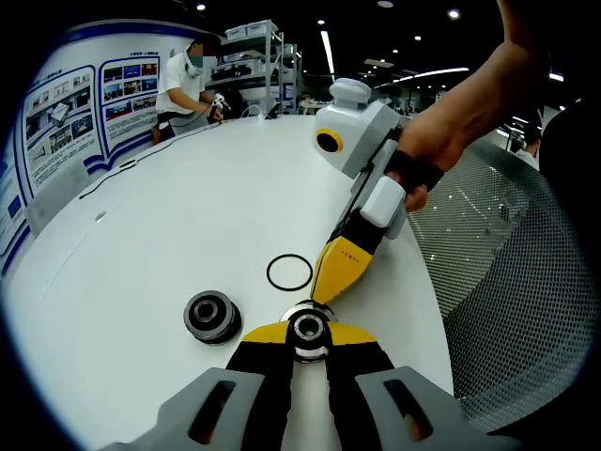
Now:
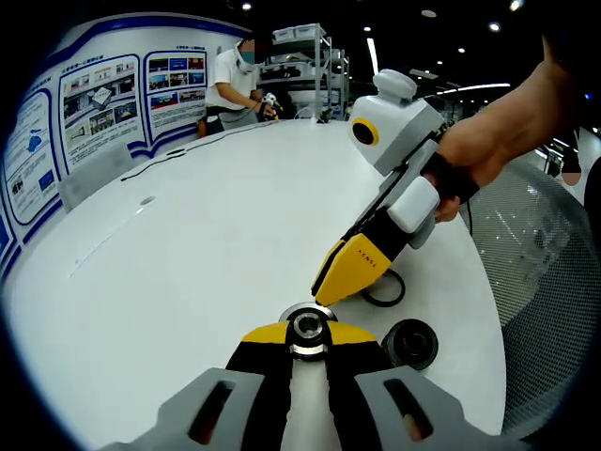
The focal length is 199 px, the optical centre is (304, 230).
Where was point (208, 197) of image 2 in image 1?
[149, 206]
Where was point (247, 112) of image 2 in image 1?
[198, 115]
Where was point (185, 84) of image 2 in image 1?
[138, 91]
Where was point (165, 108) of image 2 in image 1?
[120, 118]
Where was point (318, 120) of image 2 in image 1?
[266, 116]
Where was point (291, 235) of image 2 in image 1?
[211, 232]
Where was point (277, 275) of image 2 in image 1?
[195, 270]
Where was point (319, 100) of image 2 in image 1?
[270, 96]
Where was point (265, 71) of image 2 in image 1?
[216, 72]
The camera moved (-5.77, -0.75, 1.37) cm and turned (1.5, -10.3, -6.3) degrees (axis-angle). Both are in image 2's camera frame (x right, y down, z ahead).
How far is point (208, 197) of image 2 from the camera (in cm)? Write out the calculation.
In image 1: (149, 206)
Lens distortion: too large to triangulate
Depth by eye ≈ 32.0 cm
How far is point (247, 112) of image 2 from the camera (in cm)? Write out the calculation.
In image 1: (198, 115)
Lens distortion: too large to triangulate
Depth by eye ≈ 131.9 cm
